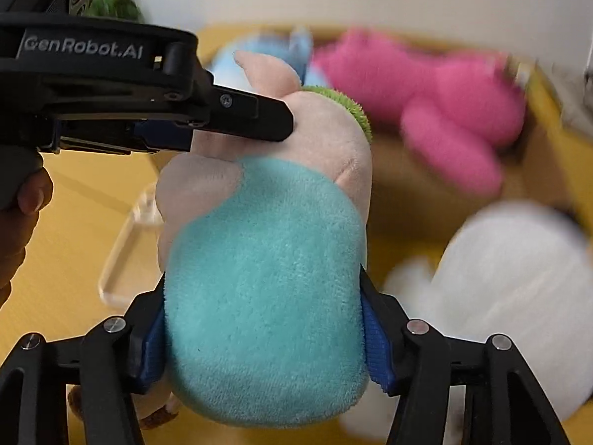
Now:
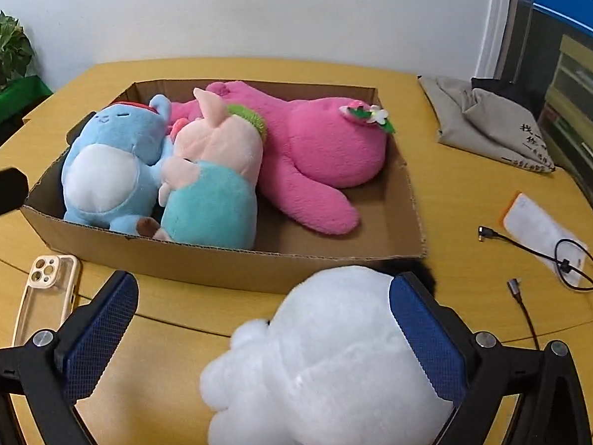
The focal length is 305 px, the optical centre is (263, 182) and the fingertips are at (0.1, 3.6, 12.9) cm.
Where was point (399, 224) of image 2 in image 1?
[541, 190]
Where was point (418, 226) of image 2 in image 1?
[568, 188]
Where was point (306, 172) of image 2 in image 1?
[457, 123]
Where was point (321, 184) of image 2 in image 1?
[469, 139]
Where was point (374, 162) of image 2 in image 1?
[517, 124]
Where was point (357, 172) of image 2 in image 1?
[503, 131]
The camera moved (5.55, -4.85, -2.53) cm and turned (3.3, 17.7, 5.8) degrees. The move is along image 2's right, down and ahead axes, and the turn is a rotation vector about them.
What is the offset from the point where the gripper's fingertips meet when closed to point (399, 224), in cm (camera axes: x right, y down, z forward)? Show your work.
Match in image 1: (541, 190)
Lens distortion: too large to triangulate
Depth ≈ 31.5 cm
Right of the camera ≈ 15.3 cm
Down from the camera ≈ 4.7 cm
From the fingertips = (right, down, depth) - fingertips = (15.3, 4.7, 31.5) - (0.1, 3.6, 12.9) = (15.2, 1.1, 18.6) cm
Would closing now pinch that exact spot? no
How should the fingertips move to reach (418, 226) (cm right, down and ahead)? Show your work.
Match in image 1: (568, 188)
Lens distortion: too large to triangulate
Depth ≈ 26.0 cm
Right of the camera ≈ 14.6 cm
Down from the camera ≈ 4.2 cm
From the fingertips = (right, down, depth) - fingertips = (14.6, 4.2, 26.0) - (0.1, 3.6, 12.9) = (14.5, 0.6, 13.1) cm
Would closing now pinch that exact spot? no
